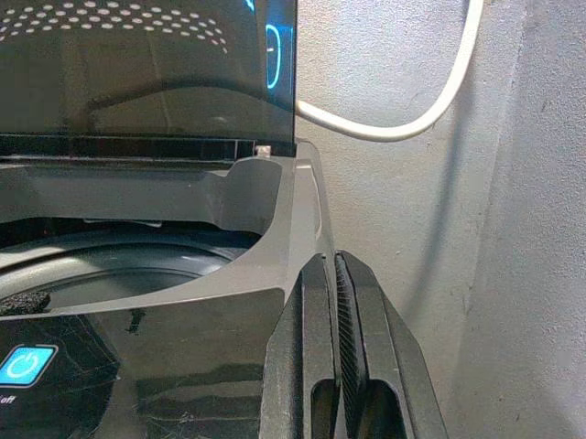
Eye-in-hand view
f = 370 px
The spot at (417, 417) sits 6.3 centimetres from the camera.
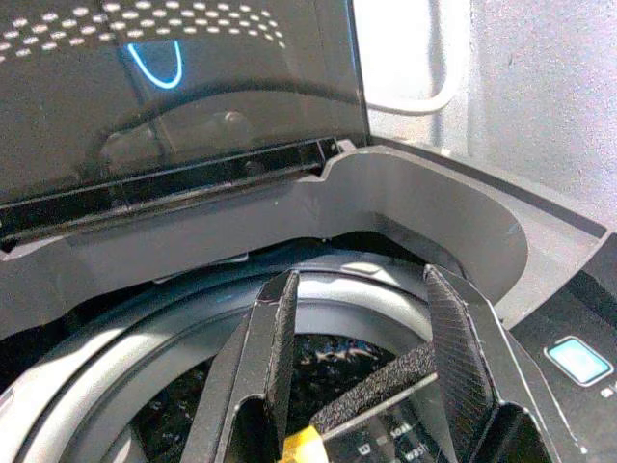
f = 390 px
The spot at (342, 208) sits 43.0 centimetres from the camera.
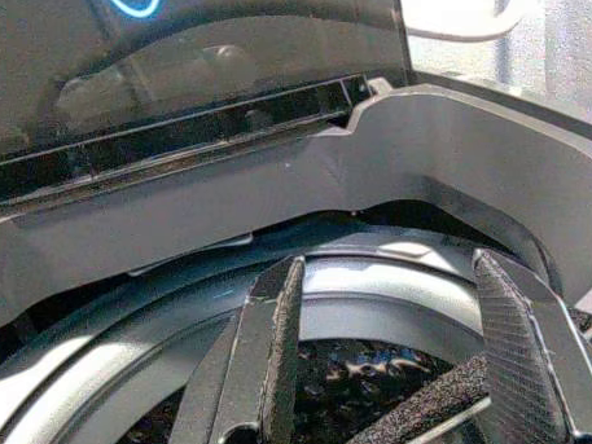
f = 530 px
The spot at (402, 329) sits 50.4 centimetres from the camera.
